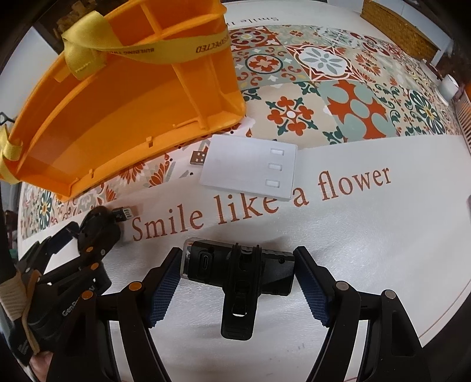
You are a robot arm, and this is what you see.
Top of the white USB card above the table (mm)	17
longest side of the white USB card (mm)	74
